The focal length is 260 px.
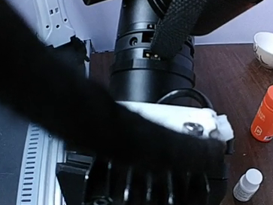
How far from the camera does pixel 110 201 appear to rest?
0.06 meters

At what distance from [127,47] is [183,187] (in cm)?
11.3

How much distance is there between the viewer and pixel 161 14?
0.468 ft

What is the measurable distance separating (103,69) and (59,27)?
8.53 inches

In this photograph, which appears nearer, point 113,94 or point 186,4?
point 186,4

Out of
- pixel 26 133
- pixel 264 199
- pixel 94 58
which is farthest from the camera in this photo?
pixel 94 58

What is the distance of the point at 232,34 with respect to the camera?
2.462ft

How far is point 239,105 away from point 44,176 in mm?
425

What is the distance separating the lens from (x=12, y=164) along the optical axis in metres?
0.43

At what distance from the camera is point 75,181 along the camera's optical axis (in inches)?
5.21

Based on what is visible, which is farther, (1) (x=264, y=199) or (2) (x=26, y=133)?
(2) (x=26, y=133)

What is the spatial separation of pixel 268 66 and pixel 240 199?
0.40 meters

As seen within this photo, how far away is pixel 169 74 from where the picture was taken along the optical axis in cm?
15.1

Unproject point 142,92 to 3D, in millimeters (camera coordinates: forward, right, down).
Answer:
(148, 3, -6)

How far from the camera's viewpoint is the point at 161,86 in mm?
149

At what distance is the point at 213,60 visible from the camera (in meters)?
0.65

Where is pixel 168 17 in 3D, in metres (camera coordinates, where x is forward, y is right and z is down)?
(0.124, 0.016, -0.043)

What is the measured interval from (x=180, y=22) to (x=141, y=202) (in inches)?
3.61

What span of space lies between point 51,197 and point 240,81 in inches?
19.37

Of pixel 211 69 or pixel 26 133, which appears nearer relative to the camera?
pixel 26 133

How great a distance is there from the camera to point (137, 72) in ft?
0.50

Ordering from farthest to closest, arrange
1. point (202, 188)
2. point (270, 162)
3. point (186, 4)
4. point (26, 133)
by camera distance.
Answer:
point (26, 133) > point (270, 162) > point (186, 4) > point (202, 188)

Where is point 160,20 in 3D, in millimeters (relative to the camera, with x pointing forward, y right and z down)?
(150, 15, -50)
